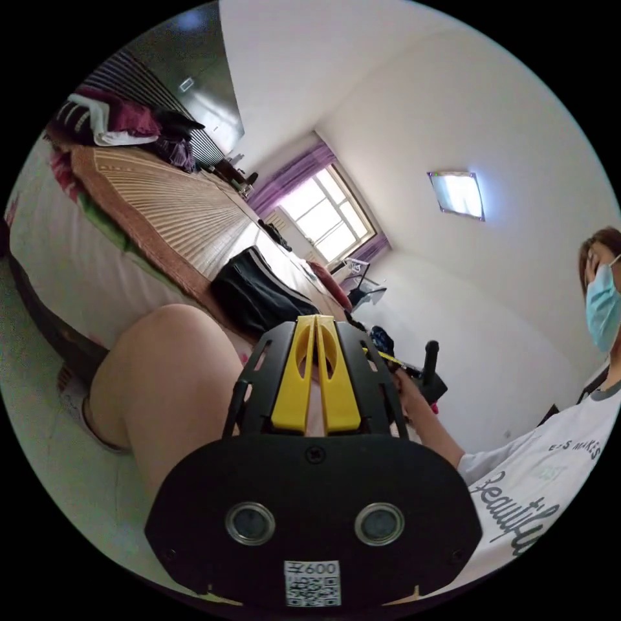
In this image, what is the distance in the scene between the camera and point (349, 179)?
195.77 inches

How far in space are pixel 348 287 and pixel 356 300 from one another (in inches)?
30.58

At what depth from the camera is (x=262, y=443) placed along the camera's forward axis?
1.94 inches

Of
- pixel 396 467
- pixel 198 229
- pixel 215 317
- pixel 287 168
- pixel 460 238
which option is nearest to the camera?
pixel 396 467

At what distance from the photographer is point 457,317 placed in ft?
12.14

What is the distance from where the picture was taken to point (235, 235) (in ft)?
2.48

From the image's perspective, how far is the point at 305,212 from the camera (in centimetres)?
538.8

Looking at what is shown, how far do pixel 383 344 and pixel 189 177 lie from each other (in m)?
2.02

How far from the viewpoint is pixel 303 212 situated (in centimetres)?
538.2

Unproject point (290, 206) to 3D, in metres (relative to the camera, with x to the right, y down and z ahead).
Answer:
(-0.784, -3.521, 5.142)

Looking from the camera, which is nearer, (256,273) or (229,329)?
(229,329)

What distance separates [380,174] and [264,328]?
18.100ft

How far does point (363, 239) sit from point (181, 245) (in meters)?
7.10

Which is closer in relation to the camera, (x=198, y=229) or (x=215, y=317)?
(x=215, y=317)

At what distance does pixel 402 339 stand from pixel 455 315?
1.53 meters

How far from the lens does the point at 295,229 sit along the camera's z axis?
216.79 inches

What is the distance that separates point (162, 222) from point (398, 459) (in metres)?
0.51

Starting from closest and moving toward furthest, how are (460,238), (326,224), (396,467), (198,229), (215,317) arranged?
(396,467), (215,317), (198,229), (460,238), (326,224)

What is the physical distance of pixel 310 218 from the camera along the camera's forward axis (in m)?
5.57

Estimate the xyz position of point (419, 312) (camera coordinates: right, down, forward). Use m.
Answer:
(2.789, -0.146, 4.408)

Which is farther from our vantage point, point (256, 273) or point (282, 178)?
point (282, 178)

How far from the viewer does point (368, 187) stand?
472.8 centimetres

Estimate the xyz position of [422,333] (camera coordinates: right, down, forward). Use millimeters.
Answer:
(2669, 377, 4054)
